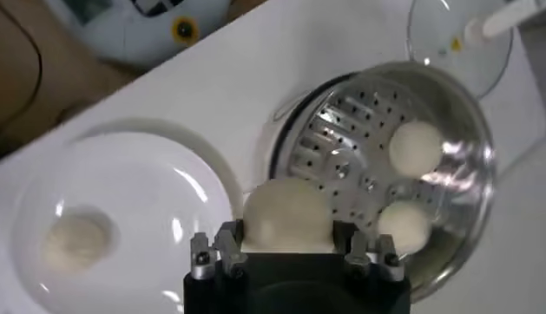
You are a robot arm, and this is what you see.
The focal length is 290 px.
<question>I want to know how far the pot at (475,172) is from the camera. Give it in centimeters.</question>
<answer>39.0 cm</answer>
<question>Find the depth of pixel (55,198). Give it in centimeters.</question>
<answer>42.4 cm</answer>
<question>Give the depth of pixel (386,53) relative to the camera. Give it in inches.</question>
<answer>22.2 in</answer>
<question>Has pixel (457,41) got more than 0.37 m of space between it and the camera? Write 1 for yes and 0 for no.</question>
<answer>1</answer>
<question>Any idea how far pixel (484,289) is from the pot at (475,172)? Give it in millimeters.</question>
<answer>387 mm</answer>
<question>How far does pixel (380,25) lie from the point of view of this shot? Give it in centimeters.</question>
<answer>55.4 cm</answer>
